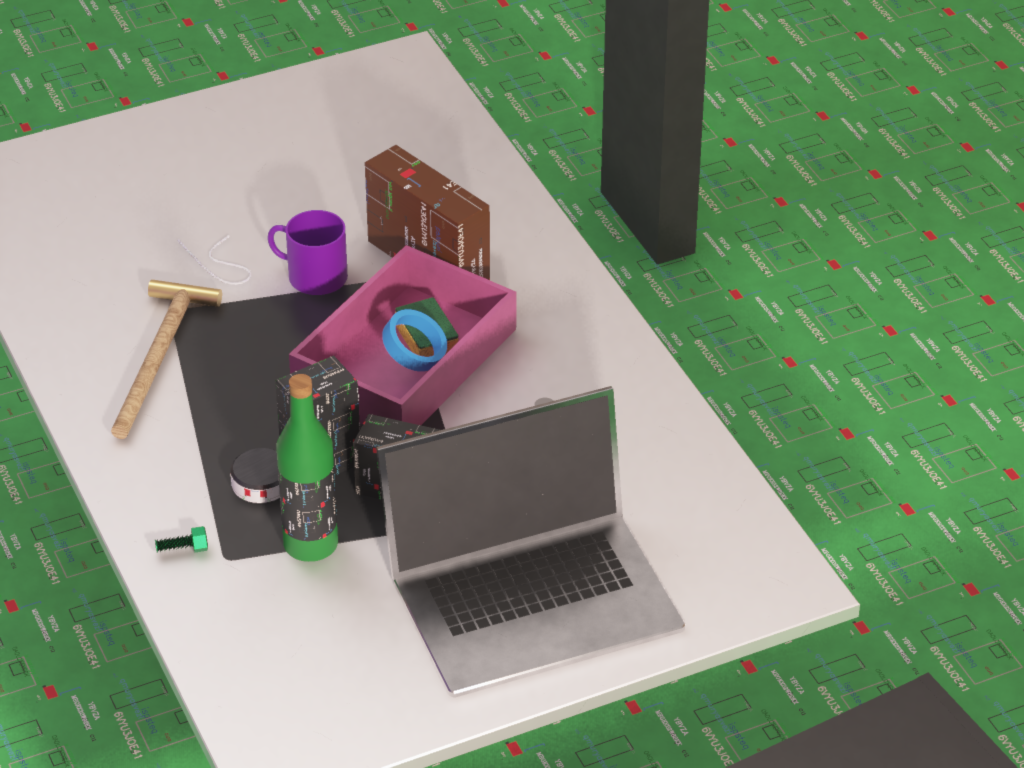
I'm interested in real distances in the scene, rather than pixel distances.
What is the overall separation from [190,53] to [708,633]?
247.1 cm

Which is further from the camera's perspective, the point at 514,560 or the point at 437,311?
the point at 437,311

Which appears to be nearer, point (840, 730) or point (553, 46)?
point (840, 730)

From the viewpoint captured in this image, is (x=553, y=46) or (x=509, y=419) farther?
(x=553, y=46)

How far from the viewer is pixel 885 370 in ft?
17.114

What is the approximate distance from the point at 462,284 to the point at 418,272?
82mm

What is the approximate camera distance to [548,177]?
18.498ft

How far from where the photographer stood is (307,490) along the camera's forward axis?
390.2 cm

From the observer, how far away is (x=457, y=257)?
434.7cm

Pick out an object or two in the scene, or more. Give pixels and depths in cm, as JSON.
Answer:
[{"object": "can", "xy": [256, 476], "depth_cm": 407.0}, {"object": "hammer", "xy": [161, 343], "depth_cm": 429.8}]

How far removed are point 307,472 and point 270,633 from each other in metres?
0.224

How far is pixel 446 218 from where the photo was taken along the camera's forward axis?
4318 mm

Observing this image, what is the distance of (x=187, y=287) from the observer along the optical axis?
4391mm

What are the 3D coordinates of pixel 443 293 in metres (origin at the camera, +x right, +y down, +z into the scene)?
(-0.104, -0.138, 4.393)

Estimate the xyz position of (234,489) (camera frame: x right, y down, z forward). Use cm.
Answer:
(-39.3, 14.9, 408.4)

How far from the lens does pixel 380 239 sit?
14.723ft

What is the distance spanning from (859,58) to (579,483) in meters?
2.191

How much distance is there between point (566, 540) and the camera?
4011 mm
